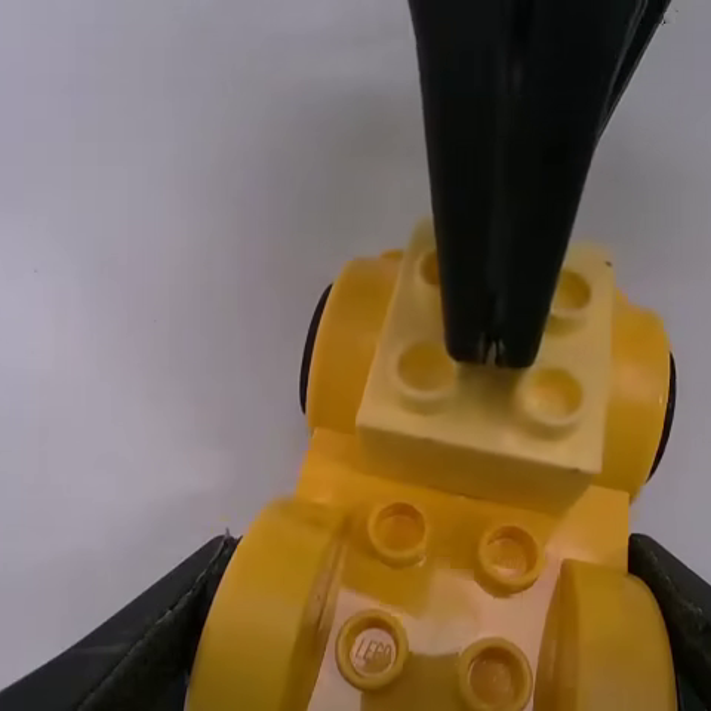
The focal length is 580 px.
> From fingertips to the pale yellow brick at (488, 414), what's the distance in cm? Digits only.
3.8
